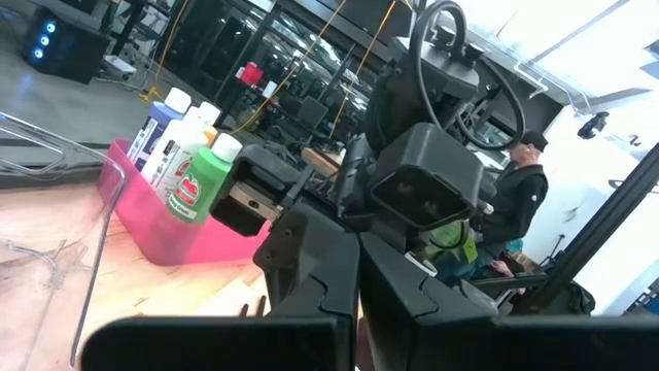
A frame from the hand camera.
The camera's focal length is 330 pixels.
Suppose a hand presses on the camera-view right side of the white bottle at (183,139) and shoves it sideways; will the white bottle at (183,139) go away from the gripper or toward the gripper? Away from the gripper.
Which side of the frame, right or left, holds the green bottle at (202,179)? Left.
